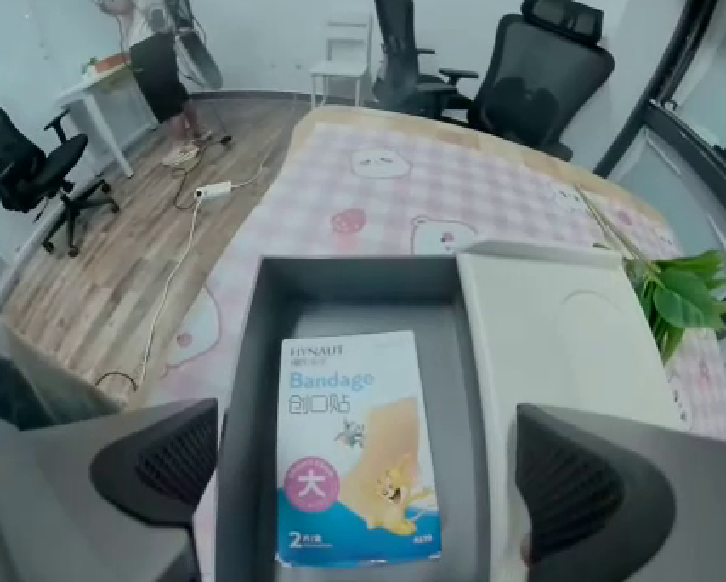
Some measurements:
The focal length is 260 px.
- estimated depth of the spot at x=135, y=336: 0.83 m
- estimated depth of the spot at x=240, y=186: 1.34 m
- farther from camera (the spot at x=233, y=167 vs the spot at x=371, y=97): The spot at x=371, y=97
- the spot at x=354, y=143 z-depth: 0.34 m
- the spot at x=250, y=392 distance to camera: 0.14 m
- true distance the spot at x=288, y=125 to the spot at x=250, y=392: 2.21 m
- depth of the spot at x=288, y=125: 1.78 m
- the spot at x=233, y=167 to the spot at x=240, y=186 straight line: 0.24 m
